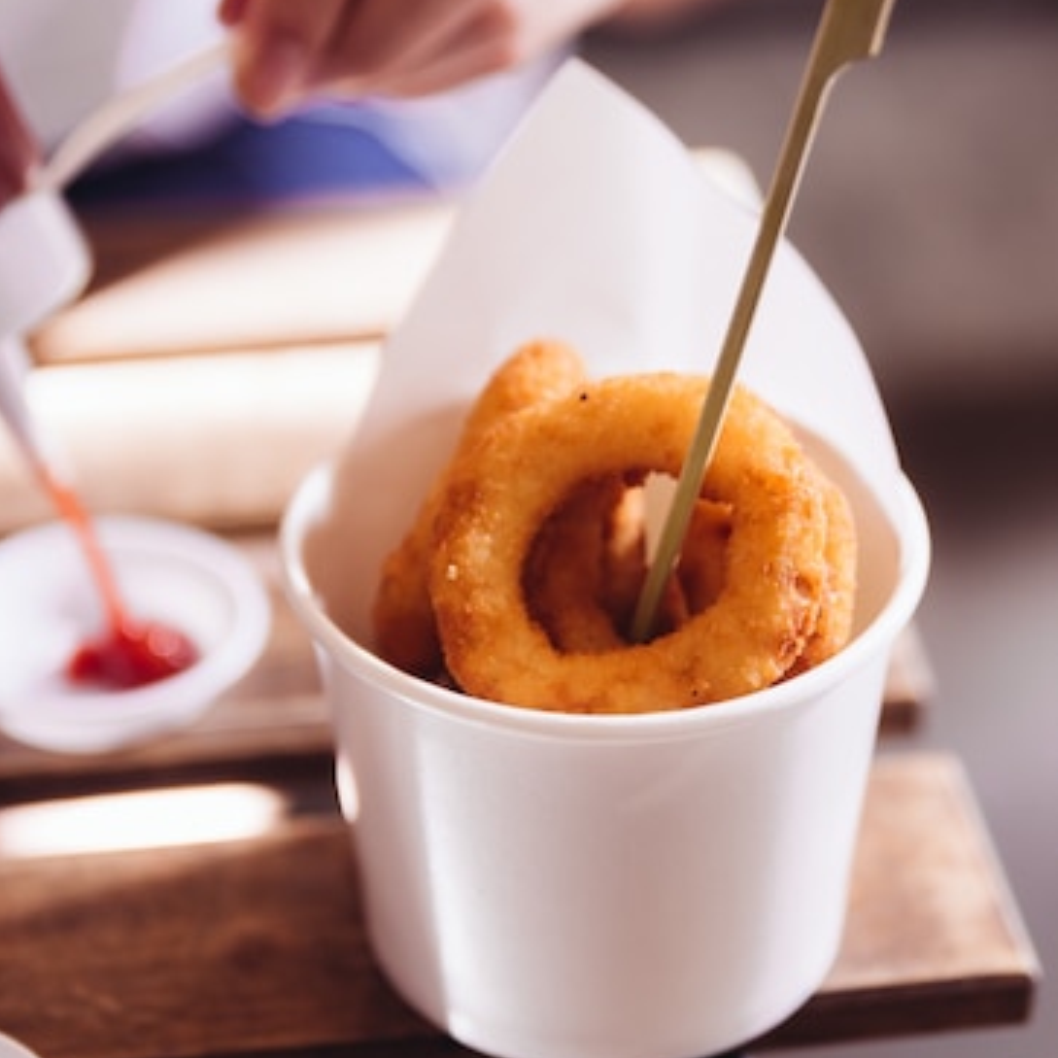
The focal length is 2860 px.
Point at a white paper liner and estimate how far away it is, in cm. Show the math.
Pixel: (604, 295)
Edges: (383, 365), (791, 249)
Span in the image = sqrt((791 - 383)^2 + (365 - 249)^2) = 424 px
Physical span: about 7.9 cm
Distance from the camera = focal length * physical span / span in the image = 2860 * 7.9 / 424 = 53.3 cm
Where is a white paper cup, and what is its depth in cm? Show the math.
Pixel: (604, 829)
Edges: (348, 817), (855, 829)
Span in the image = sqrt((855 - 348)^2 + (829 - 817)^2) = 507 px
Physical span: about 8.4 cm
Distance from the camera = focal length * physical span / span in the image = 2860 * 8.4 / 507 = 47.4 cm
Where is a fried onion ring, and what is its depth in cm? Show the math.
Pixel: (604, 456)
Edges: (429, 566), (826, 534)
Span in the image = sqrt((826 - 429)^2 + (566 - 534)^2) = 398 px
Physical span: about 6.5 cm
Distance from the camera = focal length * physical span / span in the image = 2860 * 6.5 / 398 = 46.7 cm
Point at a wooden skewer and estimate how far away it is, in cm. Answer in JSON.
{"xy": [826, 59], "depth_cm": 43.5}
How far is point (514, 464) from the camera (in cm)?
48.1
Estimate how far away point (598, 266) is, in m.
0.536
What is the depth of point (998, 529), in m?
0.715
